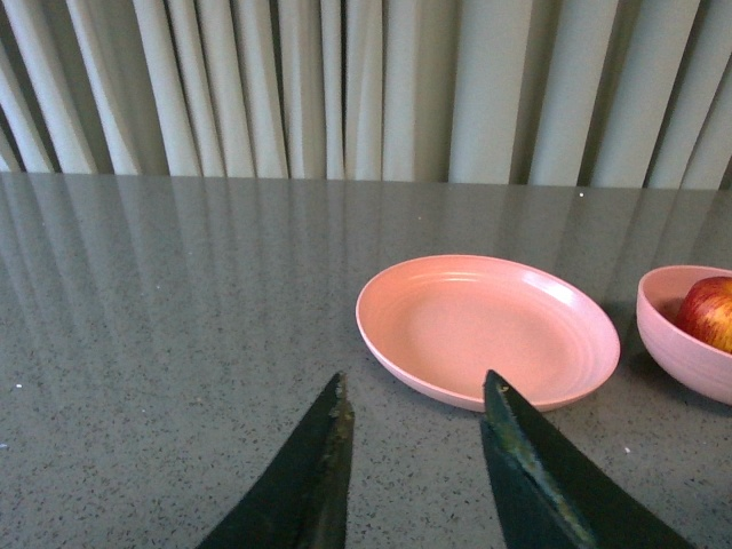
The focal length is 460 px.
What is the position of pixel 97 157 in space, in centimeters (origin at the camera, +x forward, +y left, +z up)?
(74.8, 44.3, 20.5)

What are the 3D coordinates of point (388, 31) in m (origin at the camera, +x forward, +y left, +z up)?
(0.619, -0.031, 0.340)

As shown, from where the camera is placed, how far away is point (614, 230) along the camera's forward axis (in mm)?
585

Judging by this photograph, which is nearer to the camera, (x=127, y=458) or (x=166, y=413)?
(x=127, y=458)

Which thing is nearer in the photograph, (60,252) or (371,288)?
(371,288)

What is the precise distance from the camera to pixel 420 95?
67.1 cm

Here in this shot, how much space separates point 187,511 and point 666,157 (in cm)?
79.6

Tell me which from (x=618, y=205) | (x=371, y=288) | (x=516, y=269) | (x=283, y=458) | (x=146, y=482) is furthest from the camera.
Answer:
(x=618, y=205)

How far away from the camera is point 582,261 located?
0.51 m

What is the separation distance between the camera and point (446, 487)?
0.25 metres

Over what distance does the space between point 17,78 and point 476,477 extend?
83.1 cm

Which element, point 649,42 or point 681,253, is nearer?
point 681,253

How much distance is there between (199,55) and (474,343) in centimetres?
56.4

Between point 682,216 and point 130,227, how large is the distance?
2.418 feet

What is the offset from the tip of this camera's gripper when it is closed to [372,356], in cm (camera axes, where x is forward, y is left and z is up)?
(25.1, 0.4, -3.7)

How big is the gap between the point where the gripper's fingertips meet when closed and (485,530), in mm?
176

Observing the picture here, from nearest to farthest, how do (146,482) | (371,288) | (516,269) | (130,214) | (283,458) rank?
(283,458) → (146,482) → (371,288) → (516,269) → (130,214)

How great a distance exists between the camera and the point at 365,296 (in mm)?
371

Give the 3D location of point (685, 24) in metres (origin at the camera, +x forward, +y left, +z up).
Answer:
(0.603, -0.425, 0.341)

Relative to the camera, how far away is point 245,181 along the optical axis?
0.72 m

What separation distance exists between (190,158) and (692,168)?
0.80 m

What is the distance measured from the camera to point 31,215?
1.928ft

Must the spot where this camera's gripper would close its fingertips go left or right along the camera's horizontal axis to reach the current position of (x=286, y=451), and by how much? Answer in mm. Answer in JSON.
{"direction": "left", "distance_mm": 22}

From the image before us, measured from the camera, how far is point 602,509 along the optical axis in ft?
0.20

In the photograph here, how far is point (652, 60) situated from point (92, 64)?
0.79 m

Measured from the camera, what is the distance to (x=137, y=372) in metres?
0.33

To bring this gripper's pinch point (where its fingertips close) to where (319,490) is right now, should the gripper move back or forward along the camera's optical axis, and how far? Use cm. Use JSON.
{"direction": "back", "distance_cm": 3.6}
